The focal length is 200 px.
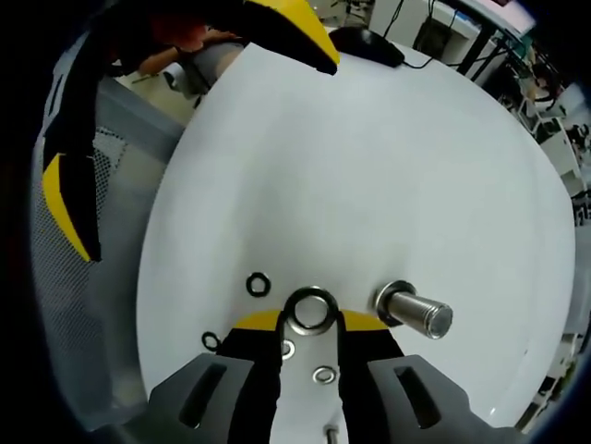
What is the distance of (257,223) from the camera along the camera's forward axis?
0.476 feet

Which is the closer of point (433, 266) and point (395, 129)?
point (433, 266)

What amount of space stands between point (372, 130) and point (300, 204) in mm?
98

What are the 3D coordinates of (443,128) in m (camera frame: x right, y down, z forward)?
(0.161, -0.112, 0.159)

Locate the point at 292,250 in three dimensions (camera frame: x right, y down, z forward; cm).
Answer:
(-0.7, 1.7, 14.1)

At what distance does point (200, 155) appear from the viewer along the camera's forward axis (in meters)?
0.158

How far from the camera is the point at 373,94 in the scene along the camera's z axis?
0.545 ft

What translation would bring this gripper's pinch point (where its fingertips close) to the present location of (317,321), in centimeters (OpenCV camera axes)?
(0.7, 0.8, 0.6)

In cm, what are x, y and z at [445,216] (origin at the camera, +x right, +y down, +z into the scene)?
(12.9, -0.9, 14.3)

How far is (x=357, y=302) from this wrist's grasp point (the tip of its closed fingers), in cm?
3.8

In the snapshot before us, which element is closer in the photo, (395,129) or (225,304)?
(225,304)

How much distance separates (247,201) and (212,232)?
3.8 centimetres

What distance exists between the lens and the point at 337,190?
0.148m

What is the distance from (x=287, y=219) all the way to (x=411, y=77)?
9.92 inches

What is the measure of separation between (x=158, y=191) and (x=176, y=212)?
39 mm

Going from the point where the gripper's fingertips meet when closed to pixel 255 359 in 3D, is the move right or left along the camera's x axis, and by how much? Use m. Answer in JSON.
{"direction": "left", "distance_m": 0.021}

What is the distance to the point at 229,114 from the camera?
0.166 metres

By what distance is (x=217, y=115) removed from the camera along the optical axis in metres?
0.167

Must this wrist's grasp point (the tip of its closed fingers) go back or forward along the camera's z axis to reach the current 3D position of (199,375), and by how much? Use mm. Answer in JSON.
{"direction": "back", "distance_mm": 82}

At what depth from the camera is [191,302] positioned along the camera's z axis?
0.136 meters

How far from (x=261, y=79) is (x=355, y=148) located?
0.138 metres

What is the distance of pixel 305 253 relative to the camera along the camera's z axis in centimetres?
14.1

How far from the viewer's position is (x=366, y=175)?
0.491 ft

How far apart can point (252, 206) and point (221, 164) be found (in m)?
0.052
